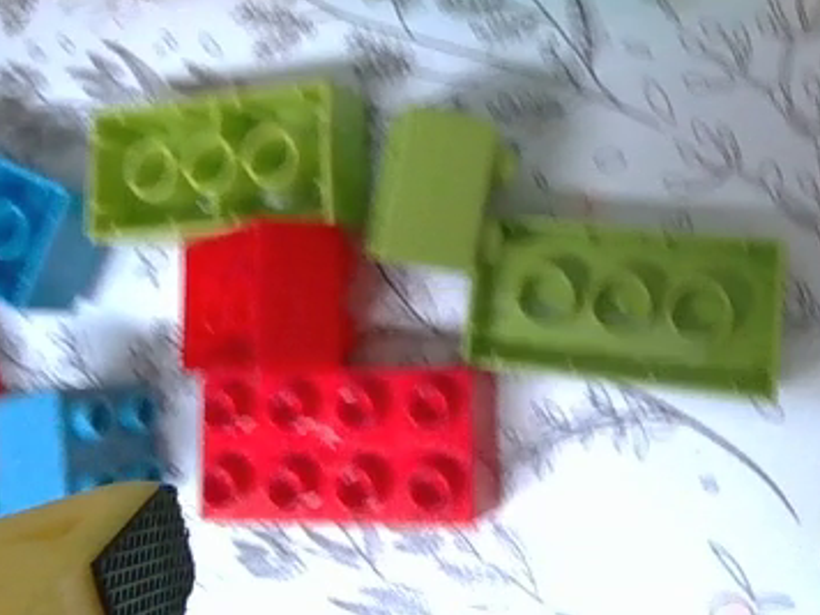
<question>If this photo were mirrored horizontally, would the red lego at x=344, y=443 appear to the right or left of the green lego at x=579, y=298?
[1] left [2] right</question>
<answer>[2] right</answer>
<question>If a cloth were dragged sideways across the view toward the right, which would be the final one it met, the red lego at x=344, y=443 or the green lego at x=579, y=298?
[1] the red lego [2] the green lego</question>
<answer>[2] the green lego</answer>
